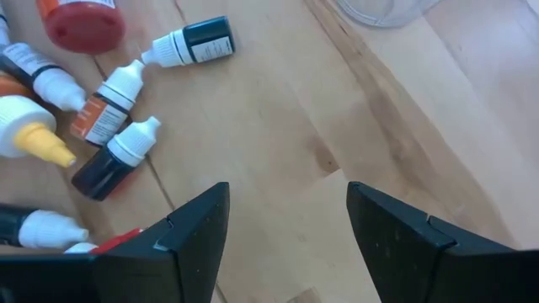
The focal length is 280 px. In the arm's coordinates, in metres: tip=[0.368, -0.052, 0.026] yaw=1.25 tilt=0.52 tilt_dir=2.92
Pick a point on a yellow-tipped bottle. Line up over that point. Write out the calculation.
Yellow-tipped bottle: pixel (29, 137)
Where the gripper would land: (292, 196)
Error right in the picture ≈ -0.123 m
Error up in the picture ≈ 0.028 m
Picture right, in the arm's axes = (cos(yaw), sin(yaw)) = (cos(1.25), sin(1.25)) = (0.315, 0.949)
Picture up, in the arm's axes = (-sin(yaw), cos(yaw)) = (-0.949, 0.315)
Move = error right * picture right + error up * picture up = -0.123 * (0.315, 0.949) + 0.028 * (-0.949, 0.315) = (-0.065, -0.108) m
New position = tip + move = (0.368, -0.052) + (-0.065, -0.108) = (0.303, -0.160) m
Distance to move = sqrt((-0.065)^2 + (-0.108)^2) = 0.126 m
Lined up before moving (within 0.02 m)? 0.126 >= 0.02, so no
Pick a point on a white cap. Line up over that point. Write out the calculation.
White cap: pixel (130, 146)
Where the gripper would land: (292, 196)
Error right in the picture ≈ -0.079 m
Error up in the picture ≈ 0.025 m
Picture right, in the arm's axes = (cos(yaw), sin(yaw)) = (cos(1.25), sin(1.25)) = (0.315, 0.949)
Picture up, in the arm's axes = (-sin(yaw), cos(yaw)) = (-0.949, 0.315)
Move = error right * picture right + error up * picture up = -0.079 * (0.315, 0.949) + 0.025 * (-0.949, 0.315) = (-0.049, -0.067) m
New position = tip + move = (0.368, -0.052) + (-0.049, -0.067) = (0.319, -0.119) m
Distance to move = sqrt((-0.049)^2 + (-0.067)^2) = 0.083 m
Lined up before moving (within 0.02 m)? 0.083 >= 0.02, so no
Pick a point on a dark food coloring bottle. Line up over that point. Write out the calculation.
Dark food coloring bottle: pixel (199, 43)
Where the gripper would land: (292, 196)
Error right in the picture ≈ -0.046 m
Error up in the picture ≈ 0.076 m
Picture right, in the arm's axes = (cos(yaw), sin(yaw)) = (cos(1.25), sin(1.25)) = (0.315, 0.949)
Picture up, in the arm's axes = (-sin(yaw), cos(yaw)) = (-0.949, 0.315)
Move = error right * picture right + error up * picture up = -0.046 * (0.315, 0.949) + 0.076 * (-0.949, 0.315) = (-0.087, -0.020) m
New position = tip + move = (0.368, -0.052) + (-0.087, -0.020) = (0.281, -0.072) m
Distance to move = sqrt((-0.087)^2 + (-0.020)^2) = 0.089 m
Lined up before moving (within 0.02 m)? 0.089 >= 0.02, so no
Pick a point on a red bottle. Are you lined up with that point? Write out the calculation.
Red bottle: pixel (85, 25)
Where the gripper would land: (292, 196)
Error right in the picture ≈ -0.100 m
Error up in the picture ≈ 0.083 m
Picture right, in the arm's axes = (cos(yaw), sin(yaw)) = (cos(1.25), sin(1.25)) = (0.315, 0.949)
Picture up, in the arm's axes = (-sin(yaw), cos(yaw)) = (-0.949, 0.315)
Move = error right * picture right + error up * picture up = -0.100 * (0.315, 0.949) + 0.083 * (-0.949, 0.315) = (-0.110, -0.069) m
New position = tip + move = (0.368, -0.052) + (-0.110, -0.069) = (0.258, -0.121) m
Distance to move = sqrt((-0.110)^2 + (-0.069)^2) = 0.130 m
Lined up (within 0.02 m)? 0.130 >= 0.02, so no
